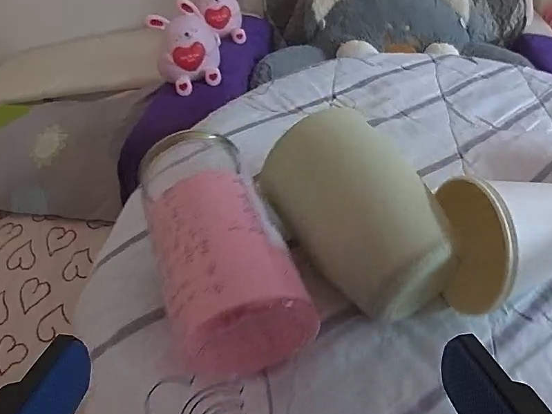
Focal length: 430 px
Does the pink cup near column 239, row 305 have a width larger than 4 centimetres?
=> yes
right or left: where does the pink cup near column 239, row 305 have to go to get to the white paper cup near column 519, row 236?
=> right
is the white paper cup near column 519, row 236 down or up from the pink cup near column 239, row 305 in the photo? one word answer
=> up
